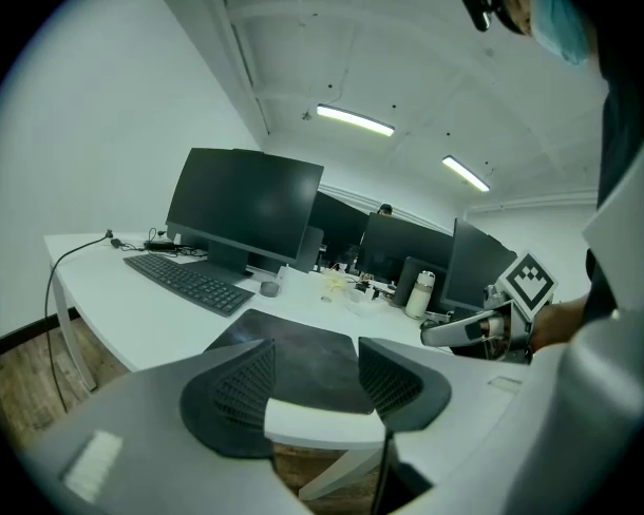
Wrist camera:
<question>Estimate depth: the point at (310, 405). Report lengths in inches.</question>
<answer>6.2 in</answer>
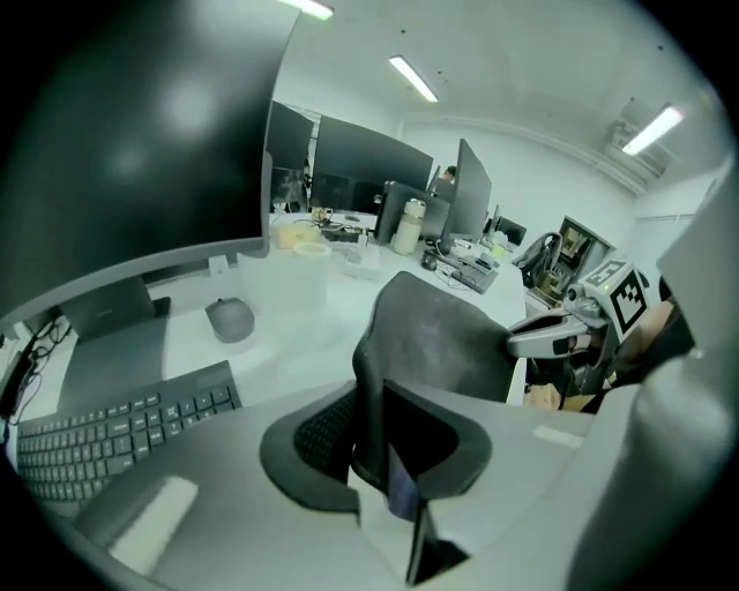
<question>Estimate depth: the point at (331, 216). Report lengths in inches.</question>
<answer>40.3 in</answer>
